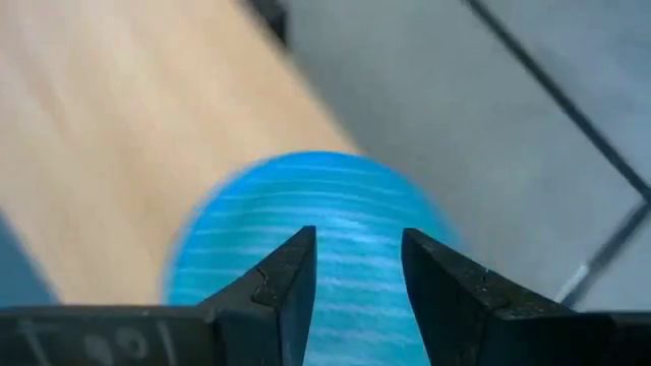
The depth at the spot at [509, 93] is 1.4 metres.
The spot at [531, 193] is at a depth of 1.3 metres.
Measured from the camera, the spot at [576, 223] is 1.3 metres away.
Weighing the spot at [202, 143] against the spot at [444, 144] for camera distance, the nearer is the spot at [202, 143].
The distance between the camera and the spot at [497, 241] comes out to 1.2 metres.
